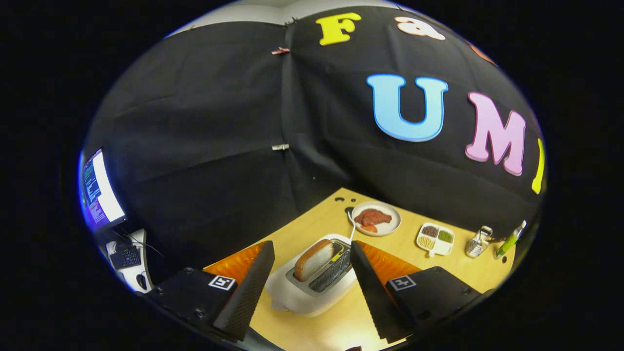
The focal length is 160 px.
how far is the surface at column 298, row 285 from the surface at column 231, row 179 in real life The real-world distance between the surface at column 231, row 179 and the surface at column 298, row 285 is approximately 66.5 centimetres.
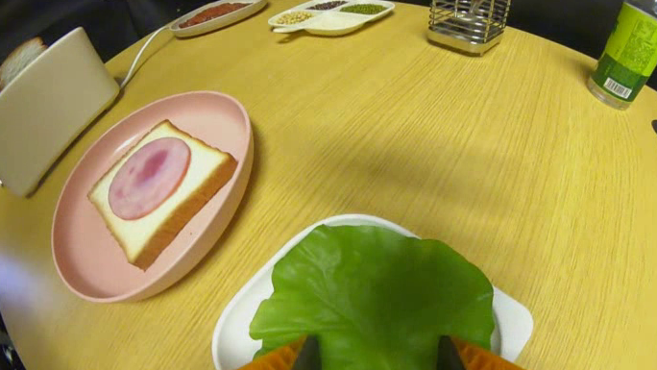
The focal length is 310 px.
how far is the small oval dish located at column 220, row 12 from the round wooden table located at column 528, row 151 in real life The real-world distance between the round wooden table located at column 528, row 151 and the small oval dish located at column 220, row 12 is approximately 61.4 centimetres.
